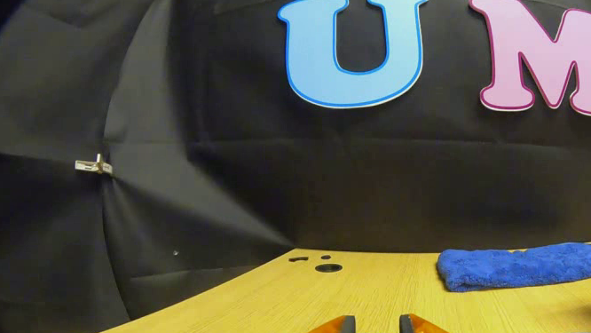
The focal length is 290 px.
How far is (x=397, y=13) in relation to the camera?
51.6 centimetres

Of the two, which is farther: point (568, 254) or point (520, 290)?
point (568, 254)

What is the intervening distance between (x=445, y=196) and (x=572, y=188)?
1.020 feet

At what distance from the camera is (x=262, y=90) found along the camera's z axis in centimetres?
65.1

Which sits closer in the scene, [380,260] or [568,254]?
[568,254]

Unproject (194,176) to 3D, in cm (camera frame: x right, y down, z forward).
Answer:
(-26.5, 2.3, 70.9)

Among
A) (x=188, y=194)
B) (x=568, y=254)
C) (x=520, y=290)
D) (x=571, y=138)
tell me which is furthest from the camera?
(x=188, y=194)

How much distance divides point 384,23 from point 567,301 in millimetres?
680

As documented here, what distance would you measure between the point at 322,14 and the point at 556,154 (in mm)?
635

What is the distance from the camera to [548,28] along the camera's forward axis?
373 mm

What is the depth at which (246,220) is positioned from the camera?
2.366 feet

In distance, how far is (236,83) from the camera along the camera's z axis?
674 millimetres

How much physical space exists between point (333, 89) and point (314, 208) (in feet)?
1.00

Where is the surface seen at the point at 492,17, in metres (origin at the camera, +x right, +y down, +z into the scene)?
(0.389, -0.392, 0.430)

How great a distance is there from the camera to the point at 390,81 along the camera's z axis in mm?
540

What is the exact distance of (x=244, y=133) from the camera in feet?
2.24

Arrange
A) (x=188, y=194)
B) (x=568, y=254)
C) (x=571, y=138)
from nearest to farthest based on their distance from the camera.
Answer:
1. (x=568, y=254)
2. (x=571, y=138)
3. (x=188, y=194)

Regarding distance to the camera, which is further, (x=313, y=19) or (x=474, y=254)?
(x=313, y=19)

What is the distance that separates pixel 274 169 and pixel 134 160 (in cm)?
35.0

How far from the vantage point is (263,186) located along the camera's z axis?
27.16 inches

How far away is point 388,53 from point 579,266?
0.61m

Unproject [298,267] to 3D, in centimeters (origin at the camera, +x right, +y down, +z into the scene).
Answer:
(-0.2, 23.7, 56.1)

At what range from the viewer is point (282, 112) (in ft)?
2.10
